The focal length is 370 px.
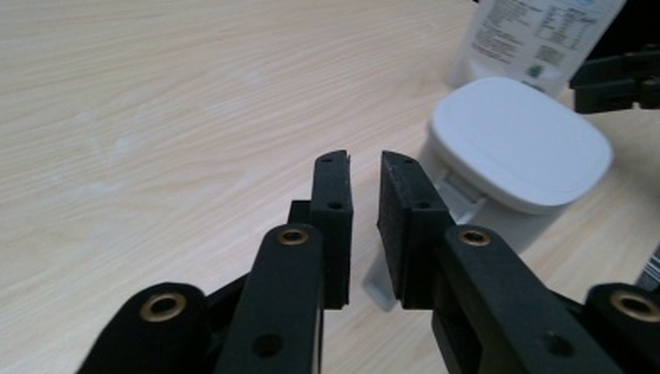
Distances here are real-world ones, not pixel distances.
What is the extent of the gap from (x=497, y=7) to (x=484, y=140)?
233mm

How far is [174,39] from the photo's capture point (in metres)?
0.375

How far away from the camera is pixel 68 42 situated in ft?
1.131

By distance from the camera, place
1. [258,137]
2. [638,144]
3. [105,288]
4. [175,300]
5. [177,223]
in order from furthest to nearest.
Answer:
[638,144] > [258,137] > [177,223] > [105,288] > [175,300]

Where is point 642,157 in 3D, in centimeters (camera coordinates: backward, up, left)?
(-37.1, 3.1, -32.8)

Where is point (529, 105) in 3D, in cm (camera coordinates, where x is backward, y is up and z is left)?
(-18.2, 4.2, -10.1)

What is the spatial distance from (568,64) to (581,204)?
128 millimetres

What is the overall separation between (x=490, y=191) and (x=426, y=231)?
7.7cm

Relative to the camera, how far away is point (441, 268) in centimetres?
7.8

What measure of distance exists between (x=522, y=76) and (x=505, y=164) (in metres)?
0.253

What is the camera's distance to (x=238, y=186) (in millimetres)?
267

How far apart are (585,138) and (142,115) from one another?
30.4 centimetres

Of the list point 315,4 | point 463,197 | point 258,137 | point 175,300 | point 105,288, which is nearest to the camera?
point 175,300

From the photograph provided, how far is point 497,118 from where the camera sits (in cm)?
17.0

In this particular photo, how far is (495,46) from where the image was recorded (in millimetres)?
344

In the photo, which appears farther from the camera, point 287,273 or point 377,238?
point 377,238

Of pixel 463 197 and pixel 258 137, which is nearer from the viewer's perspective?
pixel 463 197

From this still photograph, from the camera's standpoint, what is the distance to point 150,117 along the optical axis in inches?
11.74

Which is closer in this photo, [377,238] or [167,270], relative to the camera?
[167,270]

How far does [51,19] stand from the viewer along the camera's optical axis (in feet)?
1.195

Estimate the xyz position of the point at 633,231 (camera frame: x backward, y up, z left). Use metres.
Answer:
(-0.299, -0.038, -0.257)

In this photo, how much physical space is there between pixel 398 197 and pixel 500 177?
7.7 cm

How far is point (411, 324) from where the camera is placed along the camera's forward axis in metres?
0.220
